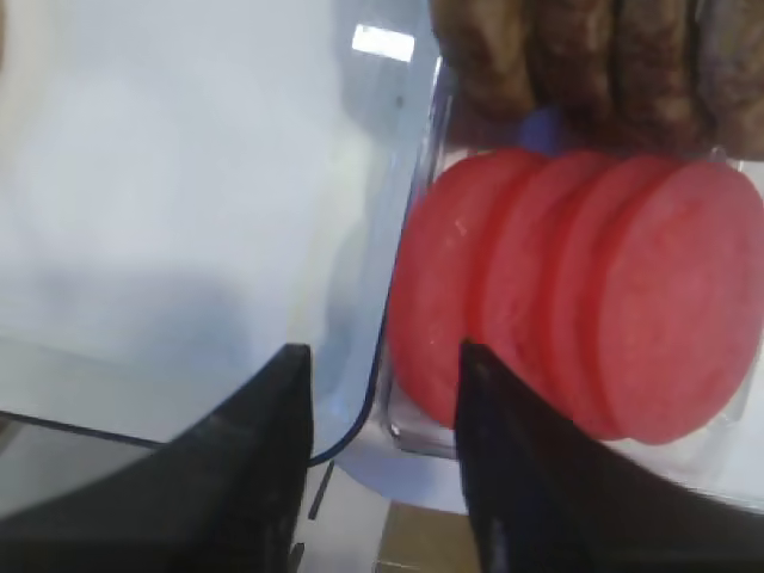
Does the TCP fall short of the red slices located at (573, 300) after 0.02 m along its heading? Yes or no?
Yes.

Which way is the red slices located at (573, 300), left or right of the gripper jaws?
right

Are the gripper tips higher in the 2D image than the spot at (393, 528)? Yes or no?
Yes.

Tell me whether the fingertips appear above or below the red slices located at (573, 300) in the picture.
Below.

